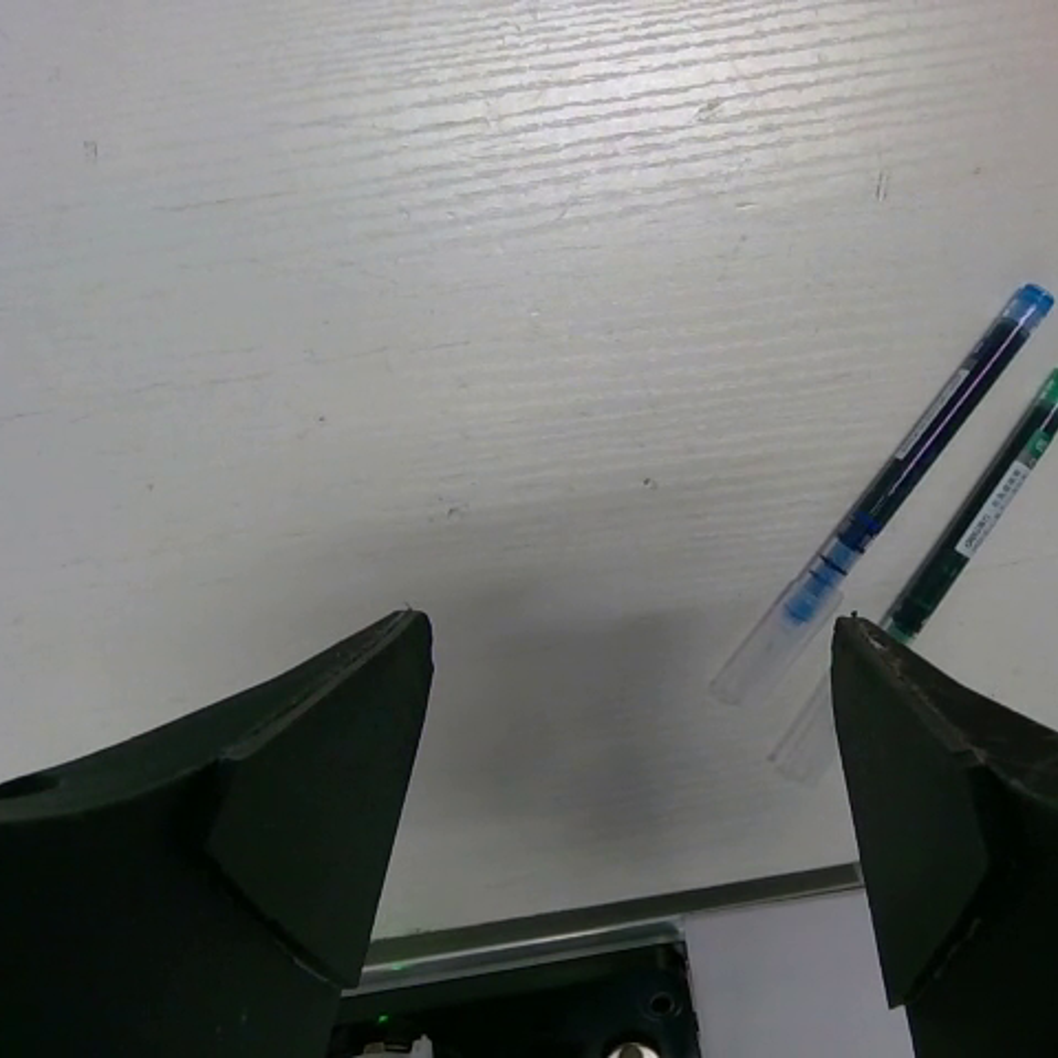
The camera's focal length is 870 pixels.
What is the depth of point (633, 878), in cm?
27.4
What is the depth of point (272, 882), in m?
0.091
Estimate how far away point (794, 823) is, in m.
0.273
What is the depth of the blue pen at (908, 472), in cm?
24.2
